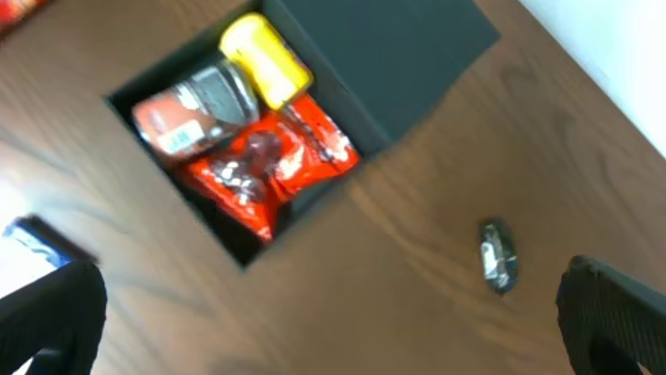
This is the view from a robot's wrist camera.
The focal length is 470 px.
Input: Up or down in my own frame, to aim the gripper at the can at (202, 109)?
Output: Down.
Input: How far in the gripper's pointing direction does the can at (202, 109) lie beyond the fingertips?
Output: Approx. 32.0 centimeters.
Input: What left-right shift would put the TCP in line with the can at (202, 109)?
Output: Left: 11.6 centimeters.
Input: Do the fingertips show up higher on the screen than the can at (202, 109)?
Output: No.
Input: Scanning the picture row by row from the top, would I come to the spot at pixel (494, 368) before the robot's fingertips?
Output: No.
